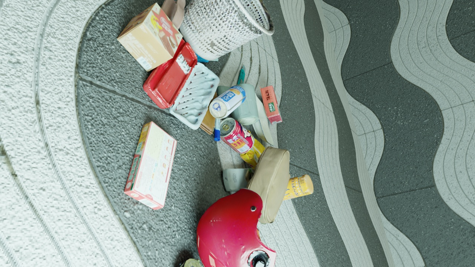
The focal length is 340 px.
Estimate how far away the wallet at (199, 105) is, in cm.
87.0
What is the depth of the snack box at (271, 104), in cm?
120.8
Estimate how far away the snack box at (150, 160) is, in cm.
65.6
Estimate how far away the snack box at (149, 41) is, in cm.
73.5
